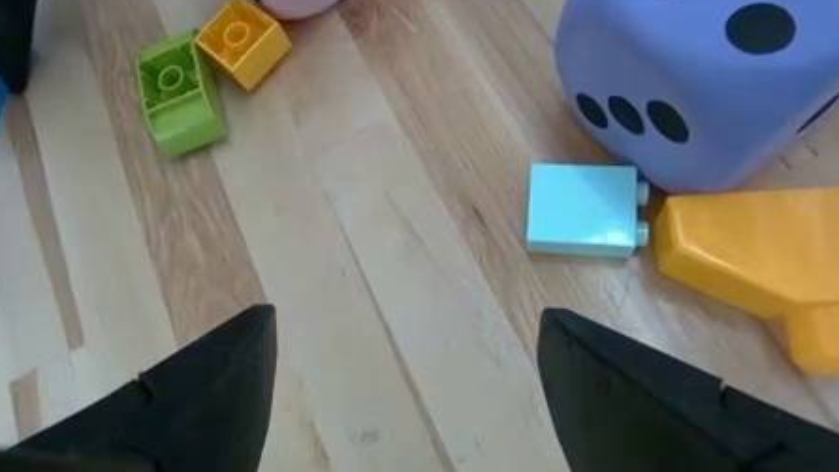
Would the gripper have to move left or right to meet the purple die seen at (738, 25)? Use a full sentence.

To line up with the purple die seen at (738, 25), the gripper must shift right.

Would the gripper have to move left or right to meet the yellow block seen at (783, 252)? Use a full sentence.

To line up with the yellow block seen at (783, 252), the gripper must shift right.

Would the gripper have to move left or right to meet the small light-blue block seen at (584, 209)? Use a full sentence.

To line up with the small light-blue block seen at (584, 209), the gripper must shift right.

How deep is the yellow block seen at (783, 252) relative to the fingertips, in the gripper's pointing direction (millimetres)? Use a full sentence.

The fingertips would come level with the yellow block seen at (783, 252) after a forward move of 82 millimetres.

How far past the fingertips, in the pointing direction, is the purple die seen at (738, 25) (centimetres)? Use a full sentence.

Looking down the gripper's axis, the fingertips are behind the purple die seen at (738, 25) by 8.5 centimetres.

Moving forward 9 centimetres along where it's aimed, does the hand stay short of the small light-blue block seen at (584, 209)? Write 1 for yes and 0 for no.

1

